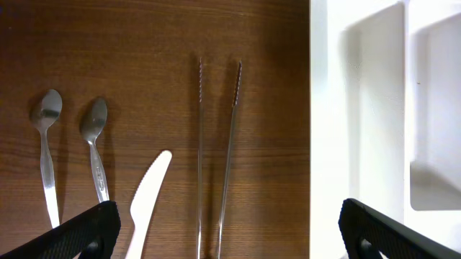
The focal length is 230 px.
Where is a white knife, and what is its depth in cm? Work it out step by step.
Pixel: (145, 198)
Edge pixels: (132, 200), (153, 206)
Apparent size = √((153 − 132)² + (206 − 200)²) = 22 px
Real size ≈ 2.2 cm
Depth = focal length × real size ÷ apparent size = 230 × 2.2 ÷ 22 = 23.0 cm
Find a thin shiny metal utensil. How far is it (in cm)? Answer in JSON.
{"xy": [45, 112], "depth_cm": 22.9}
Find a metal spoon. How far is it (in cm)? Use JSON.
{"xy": [95, 118], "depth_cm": 23.4}
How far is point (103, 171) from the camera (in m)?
0.23
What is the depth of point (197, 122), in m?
0.24
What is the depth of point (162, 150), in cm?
24.0
